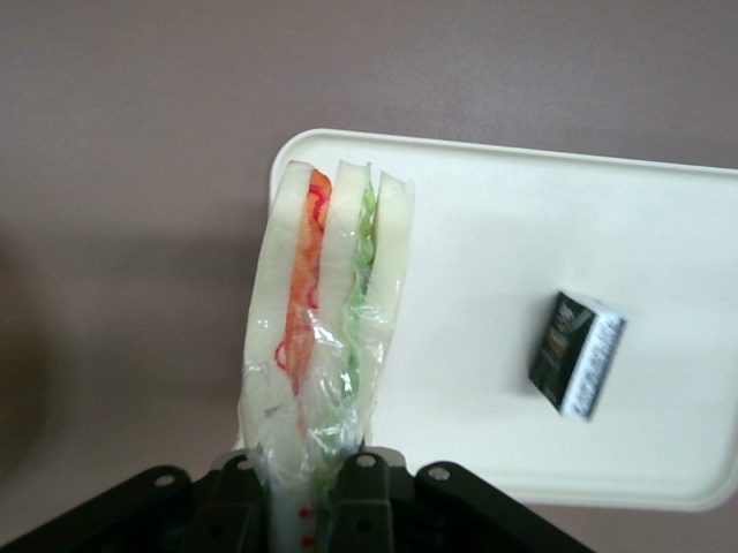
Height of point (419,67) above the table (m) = 0.000
